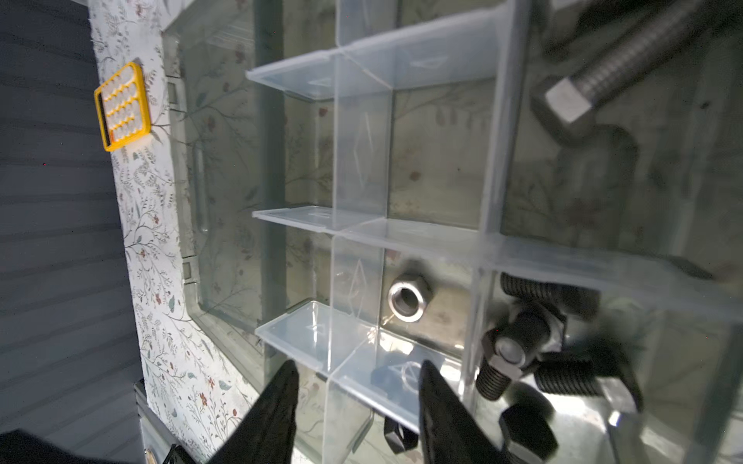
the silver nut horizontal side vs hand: right
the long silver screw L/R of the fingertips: right
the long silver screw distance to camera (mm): 94
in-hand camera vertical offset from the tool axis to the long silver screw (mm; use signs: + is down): -91
